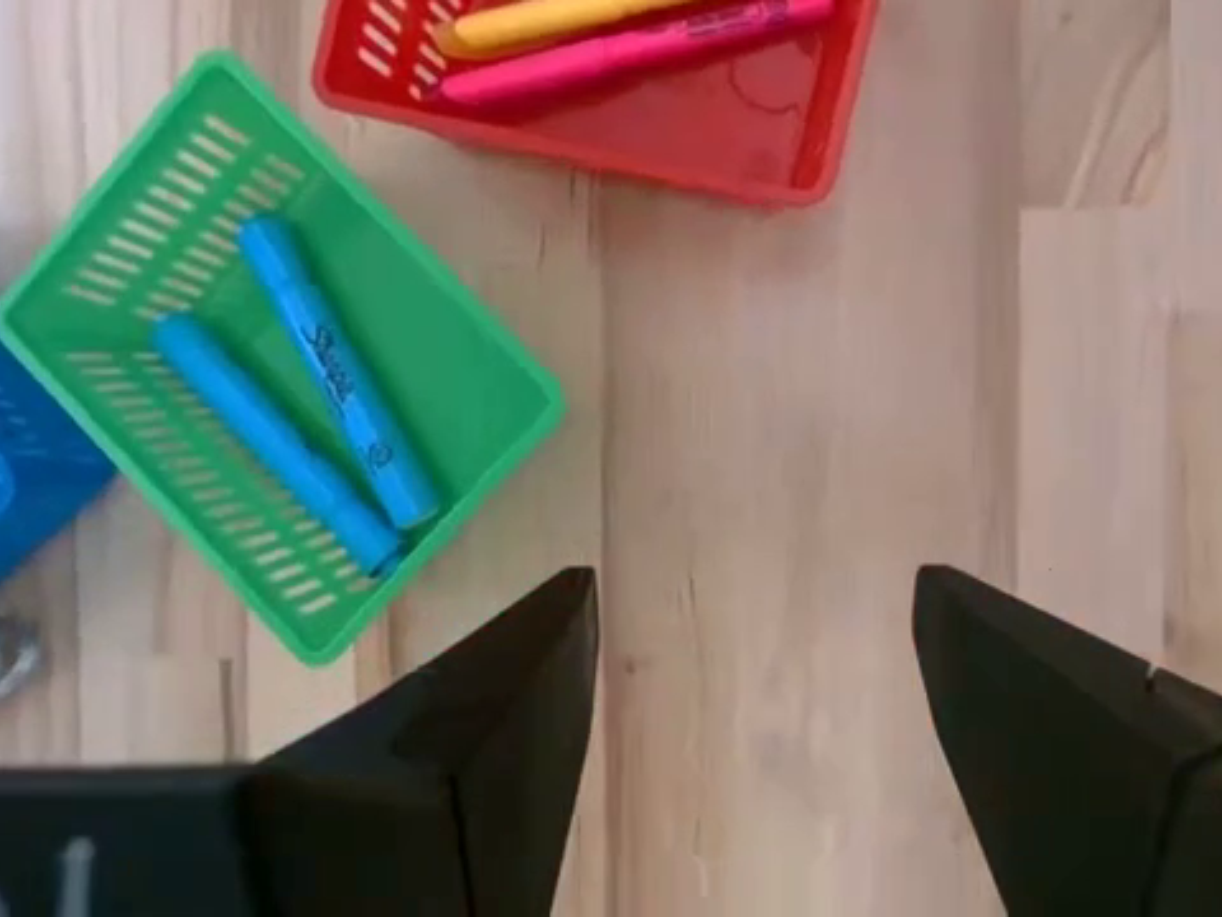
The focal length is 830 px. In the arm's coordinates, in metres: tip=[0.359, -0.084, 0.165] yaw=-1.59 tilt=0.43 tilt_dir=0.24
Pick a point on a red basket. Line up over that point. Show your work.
Red basket: pixel (724, 126)
Spot straight below the gripper: (782, 556)
Offset right in the image ≈ -0.017 m
Offset up in the image ≈ 0.144 m
Image right, in the arm's axes = (cos(yaw), sin(yaw)) = (cos(-1.59), sin(-1.59)) = (-0.019, -1.000)
Image up, in the arm's axes = (-sin(yaw), cos(yaw)) = (1.000, -0.019)
Move = offset right × image right + offset up × image up = -0.017 × (-0.019, -1.000) + 0.144 × (1.000, -0.019) = (0.144, 0.014) m
Goal = tip + move = (0.359, -0.084) + (0.144, 0.014) = (0.503, -0.070) m
Distance to move = √(0.144² + 0.014²) = 0.145 m
Lined up before moving (within 0.02 m)? 0.145 ≥ 0.02, so no
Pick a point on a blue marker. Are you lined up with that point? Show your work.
Blue marker: pixel (395, 475)
Spot straight below the gripper: (782, 556)
Offset right in the image ≈ -0.127 m
Offset up in the image ≈ 0.029 m
Image right, in the arm's axes = (cos(yaw), sin(yaw)) = (cos(-1.59), sin(-1.59)) = (-0.019, -1.000)
Image up, in the arm's axes = (-sin(yaw), cos(yaw)) = (1.000, -0.019)
Move = offset right × image right + offset up × image up = -0.127 × (-0.019, -1.000) + 0.029 × (1.000, -0.019) = (0.031, 0.126) m
Goal = tip + move = (0.359, -0.084) + (0.031, 0.126) = (0.390, 0.042) m
Distance to move = √(0.031² + 0.126²) = 0.130 m
Lined up (within 0.02 m)? 0.130 ≥ 0.02, so no
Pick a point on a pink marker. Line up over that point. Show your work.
Pink marker: pixel (548, 72)
Spot straight below the gripper: (782, 556)
Offset right in the image ≈ -0.072 m
Offset up in the image ≈ 0.159 m
Image right, in the arm's axes = (cos(yaw), sin(yaw)) = (cos(-1.59), sin(-1.59)) = (-0.019, -1.000)
Image up, in the arm's axes = (-sin(yaw), cos(yaw)) = (1.000, -0.019)
Move = offset right × image right + offset up × image up = -0.072 × (-0.019, -1.000) + 0.159 × (1.000, -0.019) = (0.160, 0.069) m
Goal = tip + move = (0.359, -0.084) + (0.160, 0.069) = (0.519, -0.015) m
Distance to move = √(0.160² + 0.069²) = 0.174 m
Lined up before moving (within 0.02 m)? 0.174 ≥ 0.02, so no
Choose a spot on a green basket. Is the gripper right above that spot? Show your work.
Green basket: pixel (220, 164)
Spot straight below the gripper: (782, 556)
Offset right in the image ≈ -0.177 m
Offset up in the image ≈ 0.128 m
Image right, in the arm's axes = (cos(yaw), sin(yaw)) = (cos(-1.59), sin(-1.59)) = (-0.019, -1.000)
Image up, in the arm's axes = (-sin(yaw), cos(yaw)) = (1.000, -0.019)
Move = offset right × image right + offset up × image up = -0.177 × (-0.019, -1.000) + 0.128 × (1.000, -0.019) = (0.131, 0.175) m
Goal = tip + move = (0.359, -0.084) + (0.131, 0.175) = (0.490, 0.091) m
Distance to move = √(0.131² + 0.175²) = 0.219 m
Lined up (within 0.02 m)? 0.219 ≥ 0.02, so no
